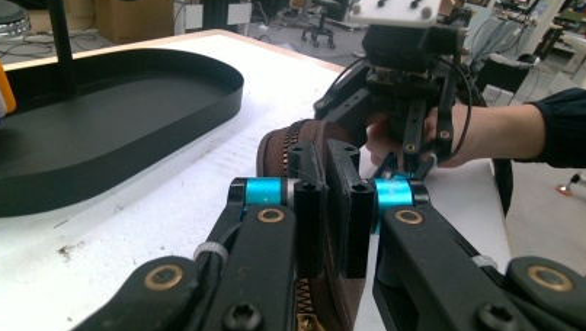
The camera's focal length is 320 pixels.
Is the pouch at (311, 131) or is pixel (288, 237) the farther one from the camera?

pouch at (311, 131)

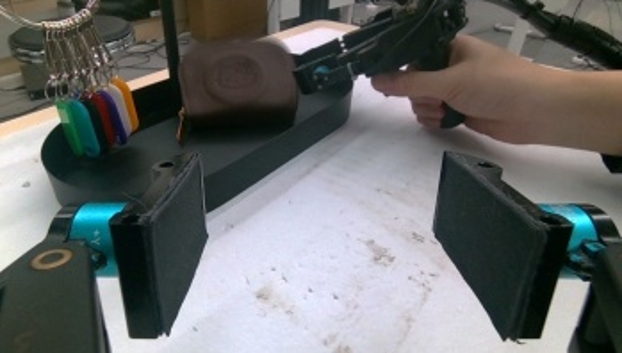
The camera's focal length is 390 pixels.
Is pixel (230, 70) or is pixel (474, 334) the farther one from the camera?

pixel (230, 70)

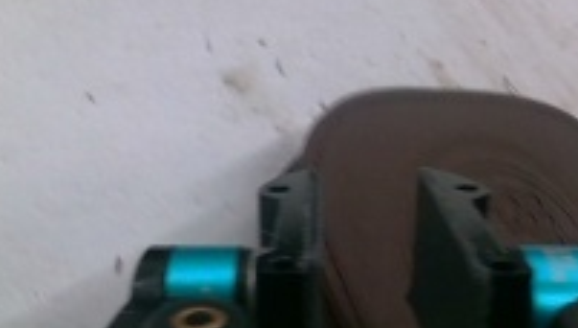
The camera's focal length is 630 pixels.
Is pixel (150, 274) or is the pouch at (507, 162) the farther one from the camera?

pouch at (507, 162)

